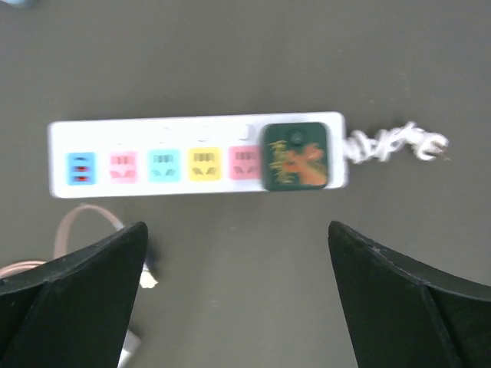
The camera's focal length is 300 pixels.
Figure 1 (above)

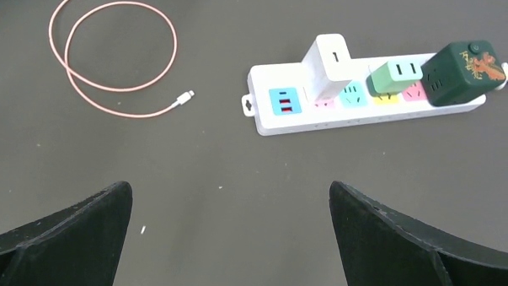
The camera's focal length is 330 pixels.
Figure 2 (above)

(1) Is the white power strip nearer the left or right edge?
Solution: right
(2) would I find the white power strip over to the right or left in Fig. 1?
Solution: left
